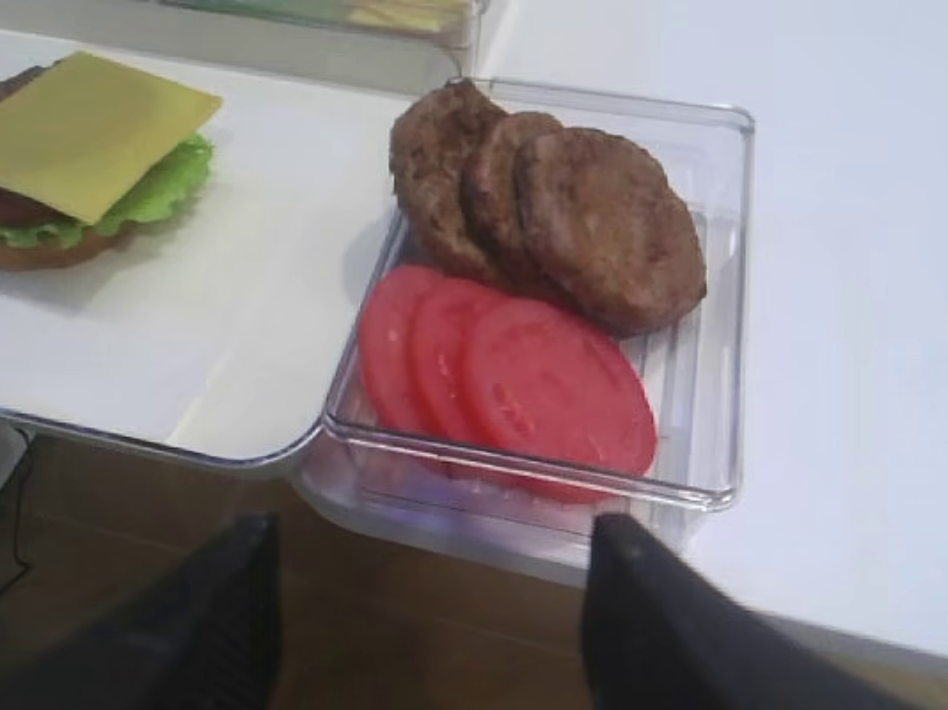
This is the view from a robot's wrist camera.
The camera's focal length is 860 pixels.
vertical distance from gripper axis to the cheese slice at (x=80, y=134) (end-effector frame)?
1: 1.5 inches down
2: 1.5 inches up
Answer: 2
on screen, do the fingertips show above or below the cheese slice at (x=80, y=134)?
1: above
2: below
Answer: 2
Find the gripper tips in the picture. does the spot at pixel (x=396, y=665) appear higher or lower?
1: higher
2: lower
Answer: 2
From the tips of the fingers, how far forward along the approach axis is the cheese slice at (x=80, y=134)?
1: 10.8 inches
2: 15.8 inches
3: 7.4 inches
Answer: 1
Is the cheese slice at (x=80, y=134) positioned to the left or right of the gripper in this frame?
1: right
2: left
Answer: 2
